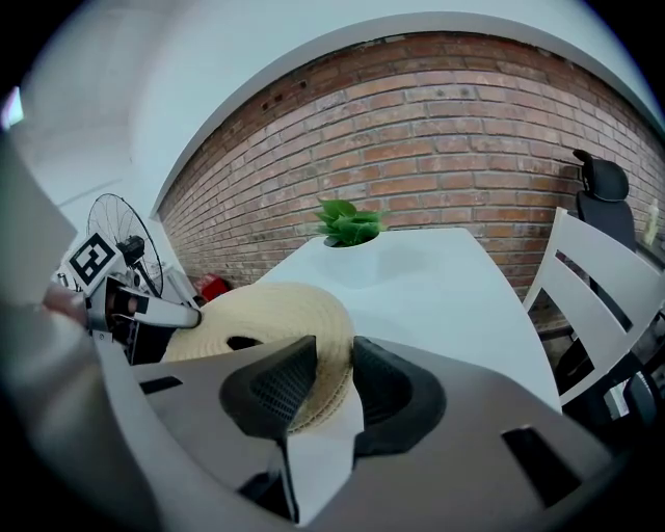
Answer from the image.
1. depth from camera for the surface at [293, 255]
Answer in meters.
Relative to the camera, the surface at [293, 255] sits at a depth of 0.570 m.
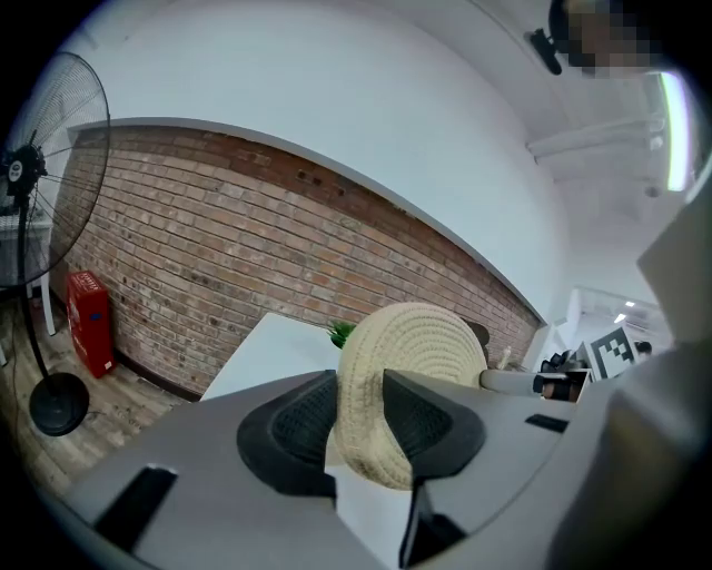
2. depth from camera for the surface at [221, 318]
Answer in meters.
Relative to the camera, the surface at [221, 318] sits at a depth of 0.660 m.
